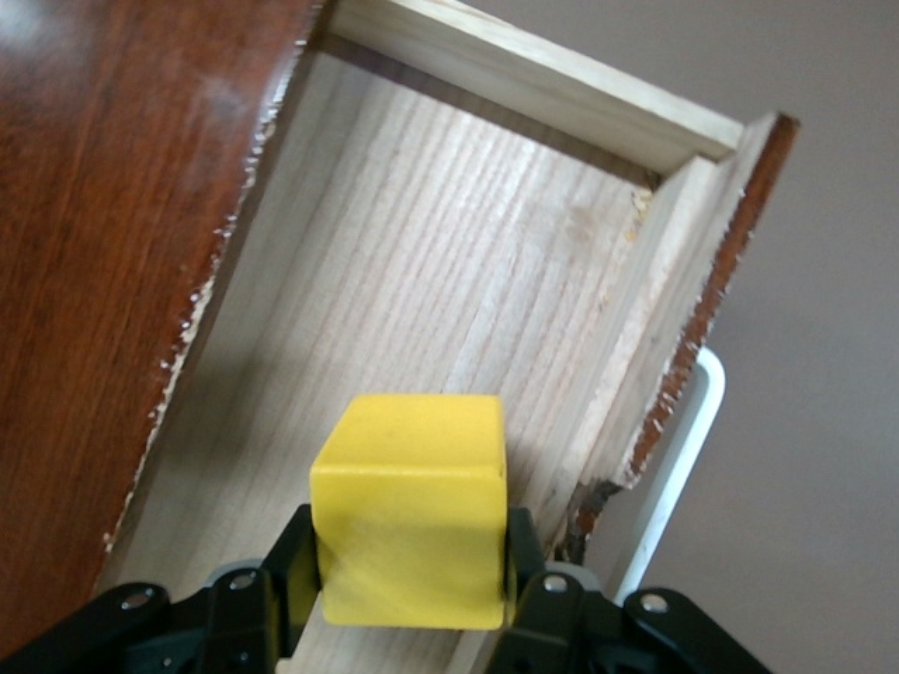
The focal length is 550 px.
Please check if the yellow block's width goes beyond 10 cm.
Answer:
nope
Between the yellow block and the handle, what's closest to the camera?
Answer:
the yellow block
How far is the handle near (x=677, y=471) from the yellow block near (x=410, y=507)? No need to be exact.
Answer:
14 cm
